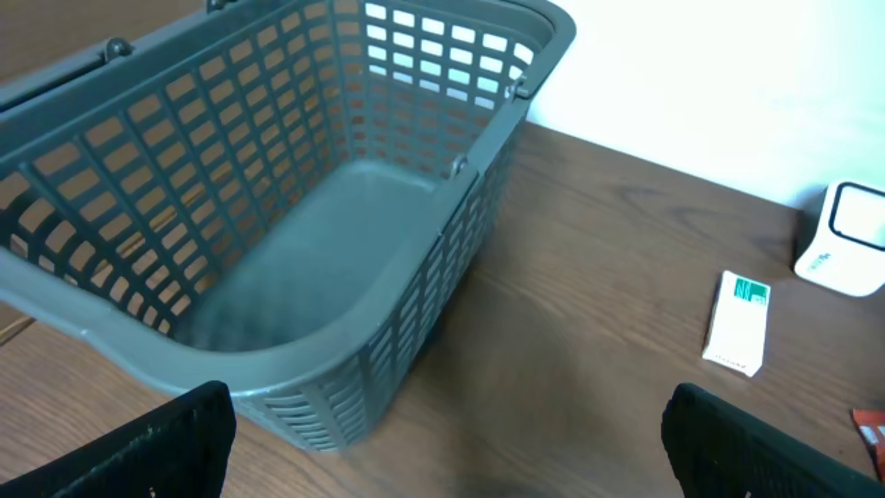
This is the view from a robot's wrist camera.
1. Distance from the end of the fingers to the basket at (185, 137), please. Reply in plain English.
Something like 41.6 centimetres.
